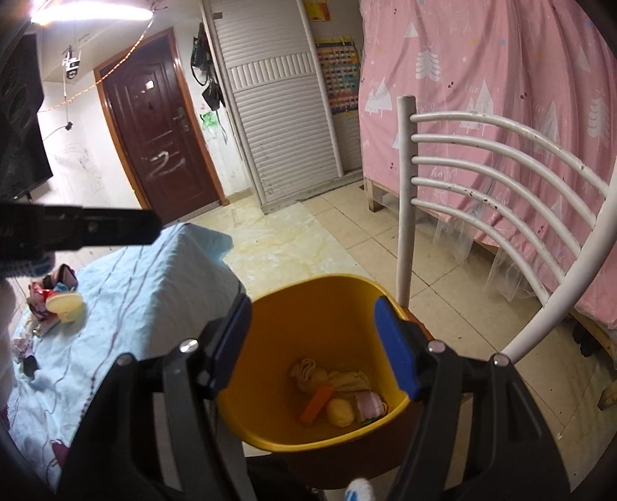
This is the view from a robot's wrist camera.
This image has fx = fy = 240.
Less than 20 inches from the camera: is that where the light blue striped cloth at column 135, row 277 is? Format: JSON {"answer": true}
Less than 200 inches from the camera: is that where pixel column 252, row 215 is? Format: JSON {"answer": true}
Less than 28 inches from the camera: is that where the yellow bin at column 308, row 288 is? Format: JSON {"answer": true}
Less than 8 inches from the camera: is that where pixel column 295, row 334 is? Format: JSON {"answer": false}
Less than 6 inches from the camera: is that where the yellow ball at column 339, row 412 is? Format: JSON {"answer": false}
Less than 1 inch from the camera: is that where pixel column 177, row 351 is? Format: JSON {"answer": false}
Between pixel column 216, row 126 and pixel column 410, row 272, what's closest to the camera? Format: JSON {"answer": "pixel column 410, row 272"}
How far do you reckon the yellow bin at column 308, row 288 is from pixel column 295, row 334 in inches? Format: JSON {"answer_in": 3.7}
